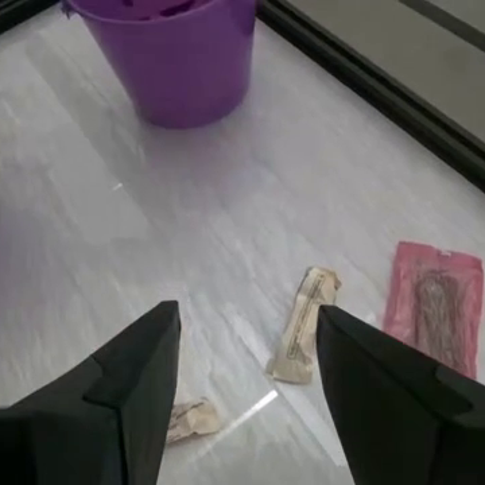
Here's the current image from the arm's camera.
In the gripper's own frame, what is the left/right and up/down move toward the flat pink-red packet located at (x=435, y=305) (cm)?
right 13.4 centimetres, down 7.9 centimetres
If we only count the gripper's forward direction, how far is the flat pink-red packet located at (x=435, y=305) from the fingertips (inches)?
6.0 inches
